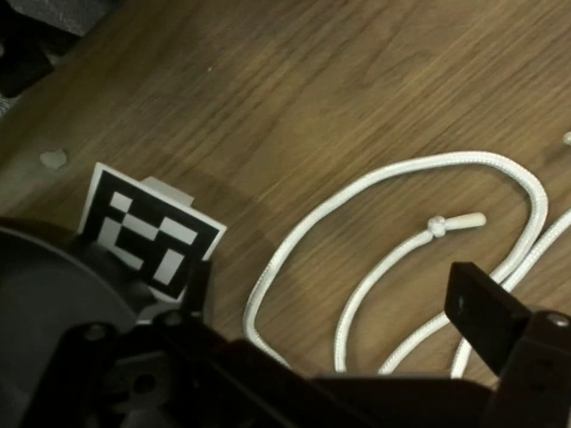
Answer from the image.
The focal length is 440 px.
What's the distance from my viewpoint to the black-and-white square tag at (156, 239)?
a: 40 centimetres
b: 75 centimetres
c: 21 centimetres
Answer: c: 21 centimetres
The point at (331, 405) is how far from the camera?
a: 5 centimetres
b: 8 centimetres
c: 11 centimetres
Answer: b: 8 centimetres
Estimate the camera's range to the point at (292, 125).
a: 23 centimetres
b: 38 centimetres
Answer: a: 23 centimetres
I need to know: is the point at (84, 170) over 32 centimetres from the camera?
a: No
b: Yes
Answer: a: No
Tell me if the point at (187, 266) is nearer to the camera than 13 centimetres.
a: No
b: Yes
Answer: a: No
